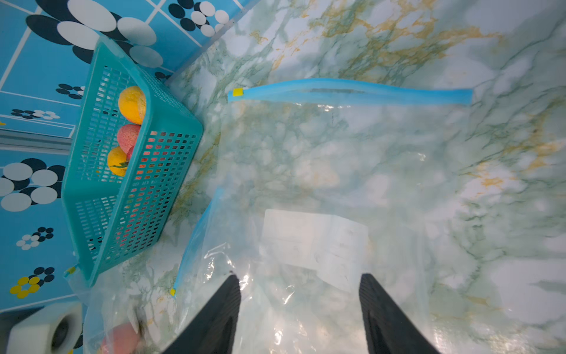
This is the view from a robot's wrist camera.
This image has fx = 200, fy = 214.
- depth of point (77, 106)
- 496 mm
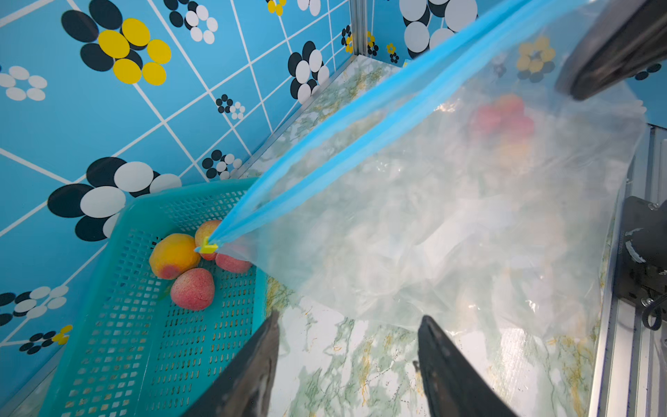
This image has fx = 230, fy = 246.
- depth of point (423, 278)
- 412 mm
